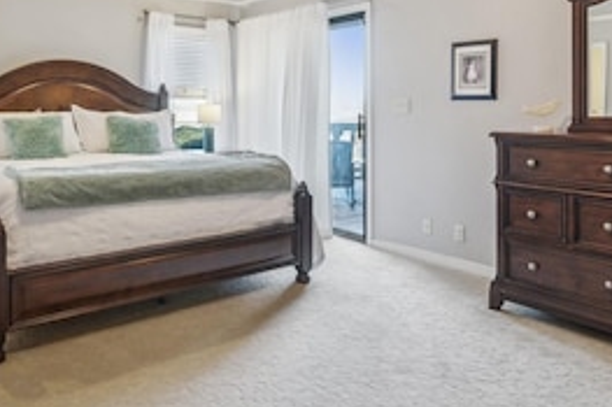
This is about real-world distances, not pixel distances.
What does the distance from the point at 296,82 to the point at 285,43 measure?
44cm

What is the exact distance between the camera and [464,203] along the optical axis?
4.36m

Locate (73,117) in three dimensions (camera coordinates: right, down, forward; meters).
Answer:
(-2.11, -0.79, 4.72)

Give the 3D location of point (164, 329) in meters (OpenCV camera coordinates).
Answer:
(-0.81, 0.65, 3.17)

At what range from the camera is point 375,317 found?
3522 millimetres

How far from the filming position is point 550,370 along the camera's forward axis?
2950mm

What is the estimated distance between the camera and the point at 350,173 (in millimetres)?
6758

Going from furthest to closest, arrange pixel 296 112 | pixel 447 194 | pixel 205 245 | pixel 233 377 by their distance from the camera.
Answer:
pixel 296 112 → pixel 447 194 → pixel 205 245 → pixel 233 377

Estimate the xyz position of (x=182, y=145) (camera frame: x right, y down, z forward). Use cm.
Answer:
(-131, -64, 565)

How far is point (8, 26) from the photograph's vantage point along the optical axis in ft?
15.1

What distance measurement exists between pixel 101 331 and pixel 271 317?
96cm

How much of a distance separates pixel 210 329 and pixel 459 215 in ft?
7.01

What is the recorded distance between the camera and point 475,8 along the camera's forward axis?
4.06m

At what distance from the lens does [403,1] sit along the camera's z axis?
14.7ft

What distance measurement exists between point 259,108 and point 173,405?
3894mm

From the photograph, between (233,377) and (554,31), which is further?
(554,31)

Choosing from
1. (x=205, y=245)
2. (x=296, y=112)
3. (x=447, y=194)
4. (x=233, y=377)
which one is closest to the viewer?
(x=233, y=377)

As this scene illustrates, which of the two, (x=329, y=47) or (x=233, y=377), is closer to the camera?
(x=233, y=377)

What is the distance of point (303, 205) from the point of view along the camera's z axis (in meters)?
3.92

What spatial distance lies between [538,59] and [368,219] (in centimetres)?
198

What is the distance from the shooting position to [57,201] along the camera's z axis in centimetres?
275

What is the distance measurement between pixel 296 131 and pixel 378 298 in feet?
7.05
